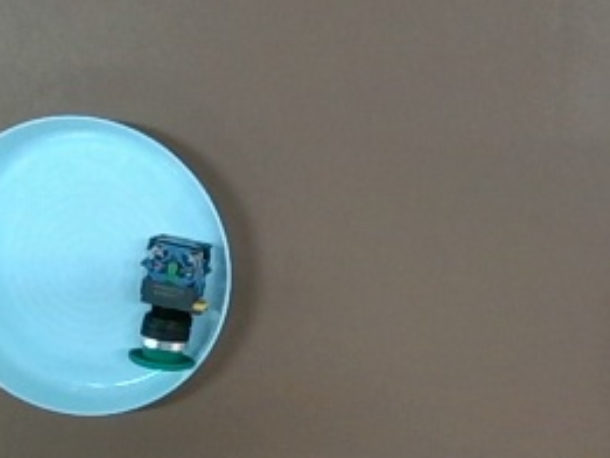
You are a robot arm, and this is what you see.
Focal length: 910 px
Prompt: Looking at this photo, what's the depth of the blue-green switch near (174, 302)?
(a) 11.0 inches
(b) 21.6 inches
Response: (b) 21.6 inches

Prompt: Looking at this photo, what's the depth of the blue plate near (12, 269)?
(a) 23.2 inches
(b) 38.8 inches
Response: (a) 23.2 inches

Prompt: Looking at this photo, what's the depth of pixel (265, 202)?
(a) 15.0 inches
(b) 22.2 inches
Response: (b) 22.2 inches

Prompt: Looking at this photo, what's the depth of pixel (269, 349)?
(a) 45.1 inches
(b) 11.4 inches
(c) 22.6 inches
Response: (c) 22.6 inches

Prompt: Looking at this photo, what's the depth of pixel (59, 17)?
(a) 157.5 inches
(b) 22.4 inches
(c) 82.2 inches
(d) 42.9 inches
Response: (b) 22.4 inches

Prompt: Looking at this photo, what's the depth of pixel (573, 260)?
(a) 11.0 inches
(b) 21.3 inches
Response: (b) 21.3 inches

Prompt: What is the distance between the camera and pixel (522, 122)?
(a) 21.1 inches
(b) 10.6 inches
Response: (a) 21.1 inches

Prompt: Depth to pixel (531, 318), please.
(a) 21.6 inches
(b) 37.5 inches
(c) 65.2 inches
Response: (a) 21.6 inches

